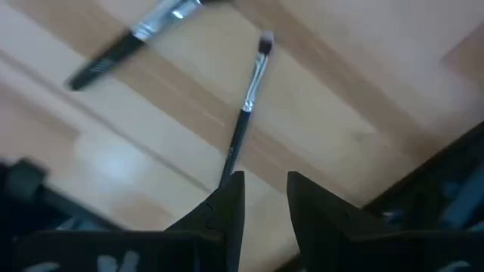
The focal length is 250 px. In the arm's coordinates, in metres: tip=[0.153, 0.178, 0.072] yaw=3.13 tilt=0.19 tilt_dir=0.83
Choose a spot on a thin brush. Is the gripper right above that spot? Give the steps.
Thin brush: pixel (249, 106)
Where the gripper would land: (272, 106)
Error right in the picture: about -0.017 m
Error up in the picture: about 0.000 m
Picture right, in the arm's axes = (cos(yaw), sin(yaw)) = (cos(3.13), sin(3.13)) = (-1.000, 0.012)
Picture up, in the arm's axes = (-sin(yaw), cos(yaw)) = (-0.012, -1.000)
Move = error right * picture right + error up * picture up = -0.017 * (-1.000, 0.012) + 0.000 * (-0.012, -1.000) = (0.017, 0.000) m
Target = tip + move = (0.153, 0.178) + (0.017, 0.000) = (0.170, 0.178) m
Distance to move = sqrt(0.017^2 + 0.000^2) = 0.017 m
Lined up (within 0.02 m)? 0.017 < 0.02, so yes
